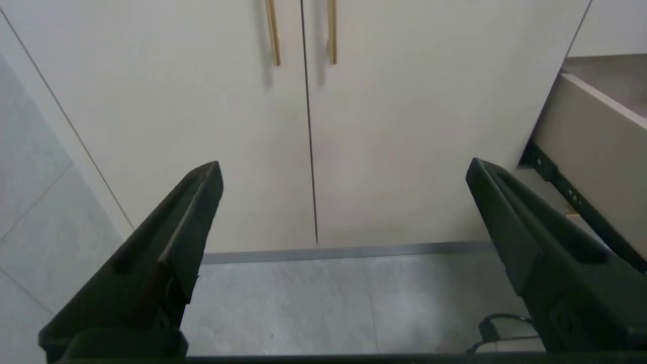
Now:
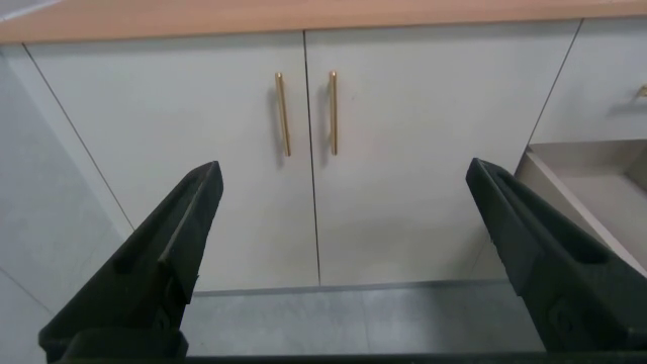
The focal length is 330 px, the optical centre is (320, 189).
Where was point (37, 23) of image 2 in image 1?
out of view
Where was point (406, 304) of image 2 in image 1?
[415, 271]
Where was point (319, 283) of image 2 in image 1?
[317, 245]
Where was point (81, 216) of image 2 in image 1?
[31, 146]
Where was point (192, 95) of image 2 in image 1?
out of view
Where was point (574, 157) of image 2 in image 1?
[613, 83]
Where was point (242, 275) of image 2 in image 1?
[228, 233]
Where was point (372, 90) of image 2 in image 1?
out of view
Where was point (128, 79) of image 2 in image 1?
out of view
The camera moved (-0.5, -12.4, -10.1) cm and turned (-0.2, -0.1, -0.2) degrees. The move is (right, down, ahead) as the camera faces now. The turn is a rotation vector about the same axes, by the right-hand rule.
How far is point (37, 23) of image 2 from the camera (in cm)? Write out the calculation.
In image 1: out of view, so can't triangulate
Depth by eye: about 46.4 cm
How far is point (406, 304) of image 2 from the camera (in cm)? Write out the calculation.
In image 1: (415, 271)
Lens distortion: small
With the camera's turn undone = (415, 271) rotated by (0.2, 0.1, 0.2) degrees = (415, 270)
Shift in y = 270 - 304 = -34 px
Pixels from centre = 270 - 189 = 81 px
Depth = (focal length * move down - pixels from centre * move ahead) / shift = (330 * (-12.4) - 81 * (-10.1)) / (-34) = (-4092 - (-818.1)) / (-34) = -3273.9 / (-34) = 96.3 cm
